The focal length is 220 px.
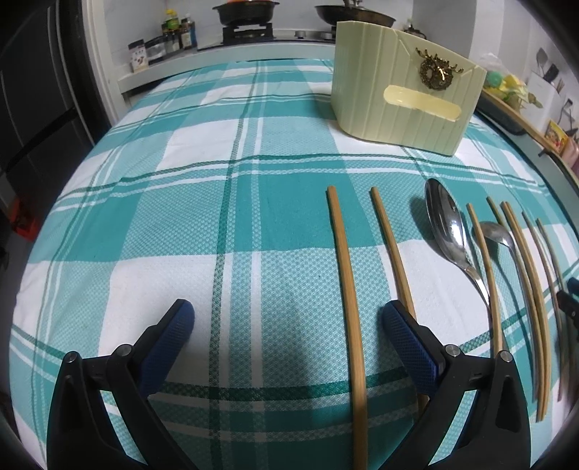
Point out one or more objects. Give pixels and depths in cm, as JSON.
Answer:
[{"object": "pale green utensil holder", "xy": [405, 86], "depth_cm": 14.9}, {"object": "large spoon", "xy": [447, 227], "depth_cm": 12.1}, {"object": "teal-and-white checked cloth", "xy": [180, 180], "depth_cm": 16.7}]

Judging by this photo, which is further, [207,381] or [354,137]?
[354,137]

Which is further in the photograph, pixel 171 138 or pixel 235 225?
pixel 171 138

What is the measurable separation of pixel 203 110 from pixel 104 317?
27.9cm

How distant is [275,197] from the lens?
154 millimetres

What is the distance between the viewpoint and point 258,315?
10.7cm

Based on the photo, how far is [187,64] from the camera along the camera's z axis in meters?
0.43

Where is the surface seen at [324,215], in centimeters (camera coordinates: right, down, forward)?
(2.4, -1.6, 14.5)

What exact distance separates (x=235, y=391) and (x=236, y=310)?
42mm

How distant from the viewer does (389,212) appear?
14.8 centimetres

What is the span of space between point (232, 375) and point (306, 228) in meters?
0.09

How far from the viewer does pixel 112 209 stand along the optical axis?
0.15m

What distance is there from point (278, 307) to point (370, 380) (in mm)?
60

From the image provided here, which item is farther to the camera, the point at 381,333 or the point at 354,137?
the point at 354,137

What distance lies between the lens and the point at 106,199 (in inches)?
6.28

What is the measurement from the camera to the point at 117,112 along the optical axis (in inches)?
17.41

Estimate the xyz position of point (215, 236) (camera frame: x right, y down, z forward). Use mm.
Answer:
(-45, -2, 134)

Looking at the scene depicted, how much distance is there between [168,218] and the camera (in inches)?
5.65
